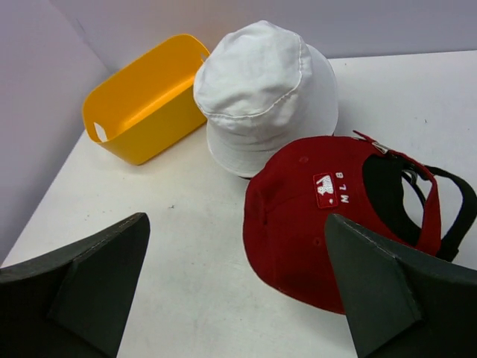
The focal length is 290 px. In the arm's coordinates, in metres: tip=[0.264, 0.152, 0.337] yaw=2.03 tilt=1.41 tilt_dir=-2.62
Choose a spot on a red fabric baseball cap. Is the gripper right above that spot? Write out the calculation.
Red fabric baseball cap: at (317, 177)
Spot straight below the gripper: (282, 268)
Error right in the image ≈ 0.040 m
Error up in the image ≈ 0.061 m
Image right, in the arm's axes = (cos(yaw), sin(yaw)) = (cos(2.03), sin(2.03)) = (-0.443, 0.896)
Image up, in the arm's axes = (-sin(yaw), cos(yaw)) = (-0.896, -0.443)
Move = error right * image right + error up * image up = 0.040 * (-0.443, 0.896) + 0.061 * (-0.896, -0.443) = (-0.072, 0.009) m
Goal = tip + move = (0.264, 0.152) + (-0.072, 0.009) = (0.192, 0.161) m
Distance to move = sqrt((-0.072)^2 + 0.009^2) = 0.073 m
Lined up (within 0.02 m)? 0.073 >= 0.02, so no
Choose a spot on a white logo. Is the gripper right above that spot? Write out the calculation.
White logo: at (326, 188)
Spot straight below the gripper: (282, 268)
Error right in the image ≈ 0.047 m
Error up in the image ≈ 0.049 m
Image right, in the arm's axes = (cos(yaw), sin(yaw)) = (cos(2.03), sin(2.03)) = (-0.443, 0.896)
Image up, in the arm's axes = (-sin(yaw), cos(yaw)) = (-0.896, -0.443)
Move = error right * image right + error up * image up = 0.047 * (-0.443, 0.896) + 0.049 * (-0.896, -0.443) = (-0.065, 0.020) m
Goal = tip + move = (0.264, 0.152) + (-0.065, 0.020) = (0.199, 0.172) m
Distance to move = sqrt((-0.065)^2 + 0.020^2) = 0.068 m
Lined up (within 0.02 m)? 0.068 >= 0.02, so no
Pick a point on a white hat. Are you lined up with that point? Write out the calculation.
White hat: at (265, 93)
Spot straight below the gripper: (282, 268)
Error right in the image ≈ -0.004 m
Error up in the image ≈ 0.208 m
Image right, in the arm's axes = (cos(yaw), sin(yaw)) = (cos(2.03), sin(2.03)) = (-0.443, 0.896)
Image up, in the arm's axes = (-sin(yaw), cos(yaw)) = (-0.896, -0.443)
Move = error right * image right + error up * image up = -0.004 * (-0.443, 0.896) + 0.208 * (-0.896, -0.443) = (-0.185, -0.096) m
Goal = tip + move = (0.264, 0.152) + (-0.185, -0.096) = (0.079, 0.056) m
Distance to move = sqrt((-0.185)^2 + (-0.096)^2) = 0.208 m
Lined up (within 0.02 m)? 0.208 >= 0.02, so no
